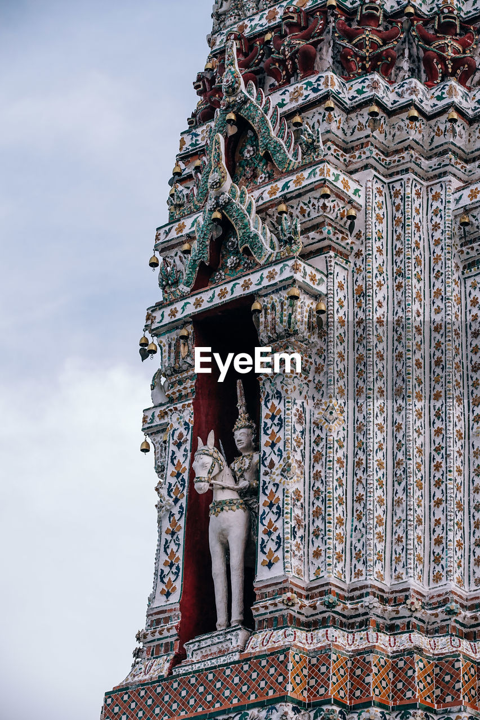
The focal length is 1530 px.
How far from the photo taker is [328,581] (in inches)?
527

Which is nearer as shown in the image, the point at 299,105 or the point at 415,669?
the point at 415,669

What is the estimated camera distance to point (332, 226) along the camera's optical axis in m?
14.9

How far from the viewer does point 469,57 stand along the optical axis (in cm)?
1614

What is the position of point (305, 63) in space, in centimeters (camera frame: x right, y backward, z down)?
(70, -1630, -316)

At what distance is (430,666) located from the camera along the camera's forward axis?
12.9m

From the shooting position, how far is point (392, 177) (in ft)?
50.8

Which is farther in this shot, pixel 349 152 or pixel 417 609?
pixel 349 152

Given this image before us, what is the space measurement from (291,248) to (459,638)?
157 inches

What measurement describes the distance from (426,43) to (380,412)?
14.2 feet

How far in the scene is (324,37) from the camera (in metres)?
16.4

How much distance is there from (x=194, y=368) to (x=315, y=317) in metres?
1.44

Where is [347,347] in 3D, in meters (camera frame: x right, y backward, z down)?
(1.03, -14.62, -0.12)

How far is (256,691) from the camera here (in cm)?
1291

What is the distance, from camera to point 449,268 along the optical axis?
1485cm

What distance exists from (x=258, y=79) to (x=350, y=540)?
5.84 metres

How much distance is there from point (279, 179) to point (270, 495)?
3395mm

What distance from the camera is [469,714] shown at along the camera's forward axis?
12.6 m

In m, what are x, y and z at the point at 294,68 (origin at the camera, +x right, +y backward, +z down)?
(0.59, -16.58, -3.15)

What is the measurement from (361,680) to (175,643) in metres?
1.99

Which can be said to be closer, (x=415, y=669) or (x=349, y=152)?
(x=415, y=669)
